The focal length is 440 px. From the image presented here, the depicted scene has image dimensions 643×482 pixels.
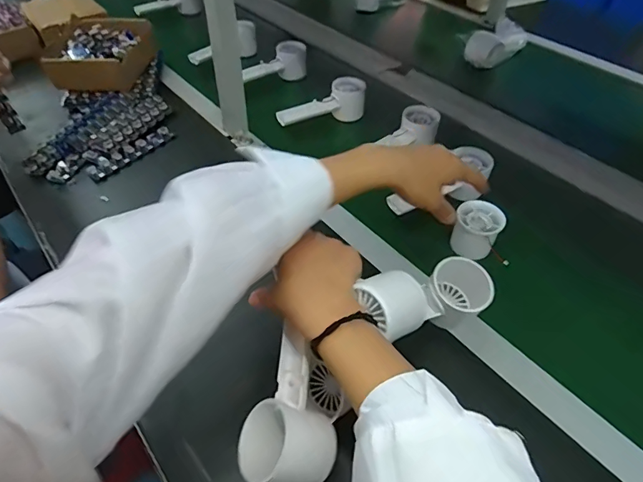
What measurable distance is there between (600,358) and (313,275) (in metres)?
0.662

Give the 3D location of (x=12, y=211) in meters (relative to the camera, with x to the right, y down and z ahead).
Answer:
(-0.499, -0.048, 0.703)

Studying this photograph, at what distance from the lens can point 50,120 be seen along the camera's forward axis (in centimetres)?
75.0

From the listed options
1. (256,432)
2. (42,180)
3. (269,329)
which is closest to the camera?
(256,432)

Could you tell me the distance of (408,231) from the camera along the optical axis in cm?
59.3

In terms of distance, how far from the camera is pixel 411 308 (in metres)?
0.349

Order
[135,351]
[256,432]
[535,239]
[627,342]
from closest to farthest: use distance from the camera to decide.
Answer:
1. [135,351]
2. [256,432]
3. [627,342]
4. [535,239]

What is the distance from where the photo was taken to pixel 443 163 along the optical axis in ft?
1.361

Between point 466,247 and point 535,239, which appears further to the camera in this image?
point 535,239

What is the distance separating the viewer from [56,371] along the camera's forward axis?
220mm

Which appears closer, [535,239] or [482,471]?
[482,471]

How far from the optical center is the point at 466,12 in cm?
112.1

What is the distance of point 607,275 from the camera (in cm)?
77.6

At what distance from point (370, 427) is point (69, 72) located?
0.762 metres

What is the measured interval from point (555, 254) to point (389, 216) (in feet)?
1.371

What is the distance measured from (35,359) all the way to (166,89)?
0.662m

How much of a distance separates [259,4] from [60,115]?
3.379 ft

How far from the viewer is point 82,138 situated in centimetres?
66.8

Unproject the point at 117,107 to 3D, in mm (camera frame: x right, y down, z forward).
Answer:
(-339, -222, 722)

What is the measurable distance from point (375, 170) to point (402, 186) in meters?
0.032

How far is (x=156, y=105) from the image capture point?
0.746 m

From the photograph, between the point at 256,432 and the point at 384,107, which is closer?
the point at 256,432

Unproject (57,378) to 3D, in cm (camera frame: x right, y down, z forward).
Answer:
(-13.3, 6.9, 22.0)
